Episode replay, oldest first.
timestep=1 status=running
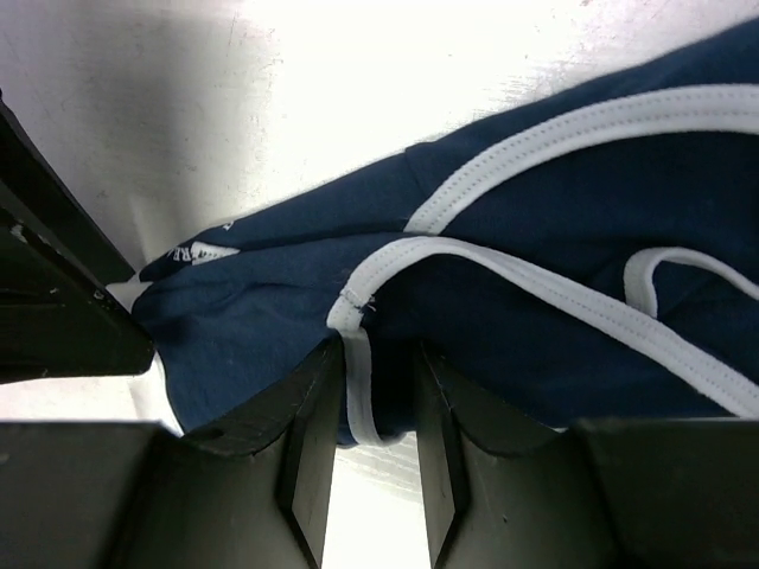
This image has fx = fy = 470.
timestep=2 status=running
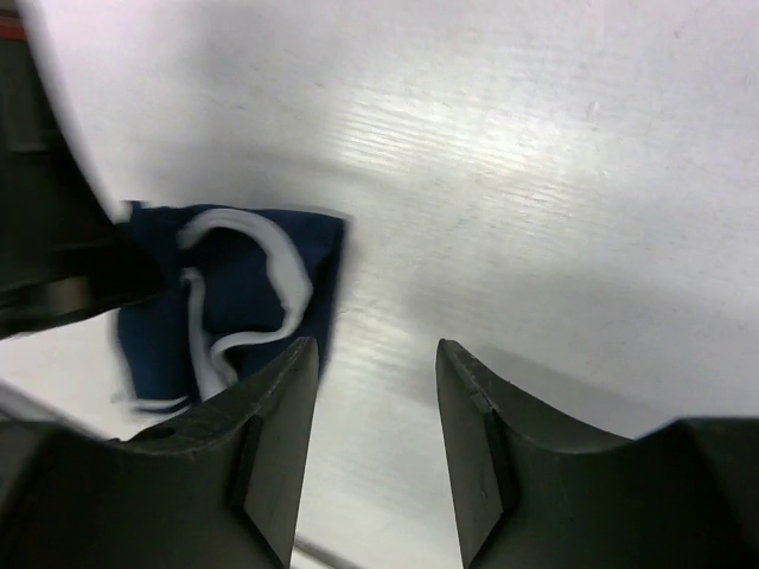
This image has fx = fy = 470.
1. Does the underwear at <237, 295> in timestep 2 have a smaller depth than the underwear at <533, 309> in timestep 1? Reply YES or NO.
NO
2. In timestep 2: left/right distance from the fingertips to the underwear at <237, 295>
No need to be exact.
left: 59 millimeters
